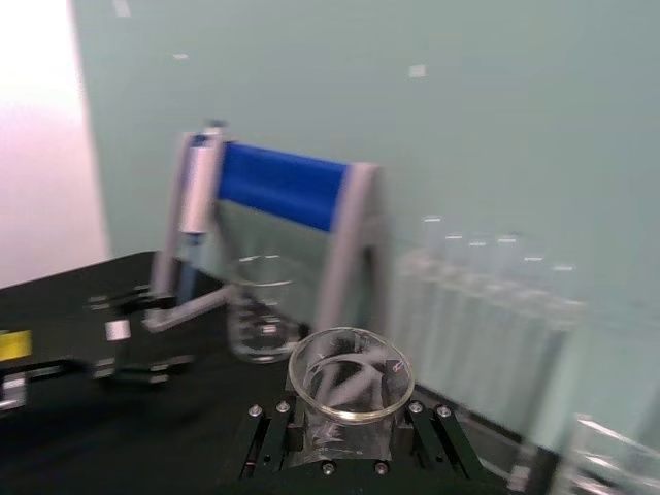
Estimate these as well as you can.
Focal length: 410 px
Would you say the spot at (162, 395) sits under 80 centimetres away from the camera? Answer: yes
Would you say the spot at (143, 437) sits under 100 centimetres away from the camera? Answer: yes
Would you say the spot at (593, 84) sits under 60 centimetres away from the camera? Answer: yes
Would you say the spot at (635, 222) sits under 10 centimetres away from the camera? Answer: no
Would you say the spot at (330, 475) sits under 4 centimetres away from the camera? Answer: no
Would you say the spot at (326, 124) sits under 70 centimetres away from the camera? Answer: yes
